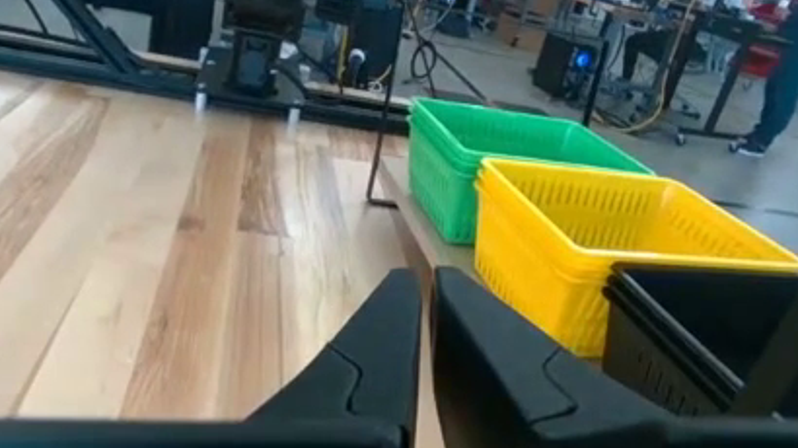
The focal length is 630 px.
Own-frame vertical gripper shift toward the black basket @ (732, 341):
Down
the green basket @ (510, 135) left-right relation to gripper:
Right
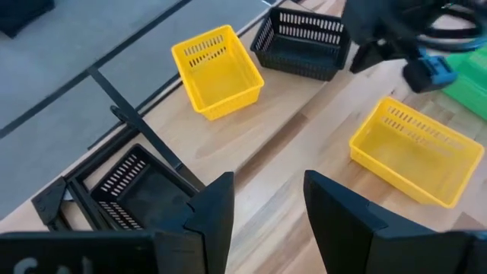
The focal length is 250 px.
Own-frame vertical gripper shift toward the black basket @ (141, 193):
Down
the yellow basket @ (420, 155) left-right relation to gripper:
Right
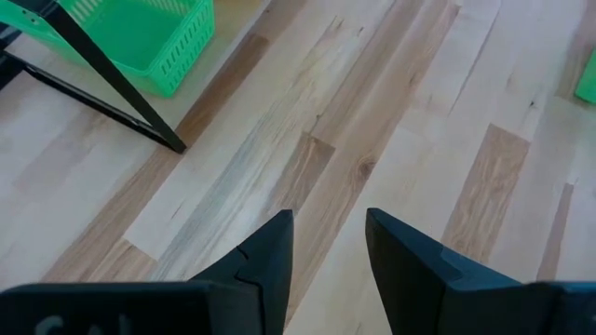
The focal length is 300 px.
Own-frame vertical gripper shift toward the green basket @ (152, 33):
Up
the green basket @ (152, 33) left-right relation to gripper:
Left
